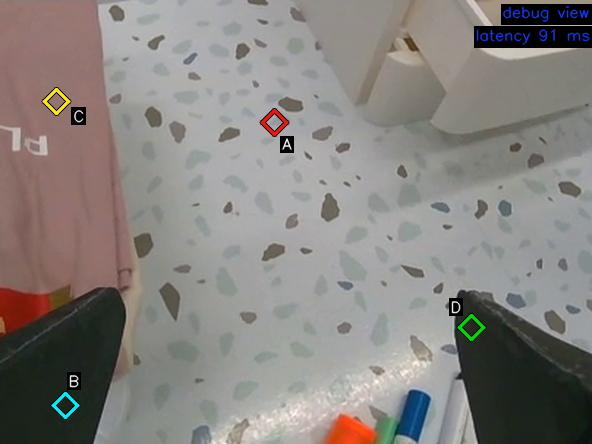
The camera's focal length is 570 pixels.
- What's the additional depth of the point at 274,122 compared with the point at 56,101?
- 16.9 cm.
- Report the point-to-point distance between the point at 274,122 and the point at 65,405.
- 37.4 cm.
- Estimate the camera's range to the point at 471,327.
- 13.2 cm.
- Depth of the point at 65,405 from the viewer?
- 11.6 cm.
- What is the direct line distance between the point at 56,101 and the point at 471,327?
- 25.3 cm.
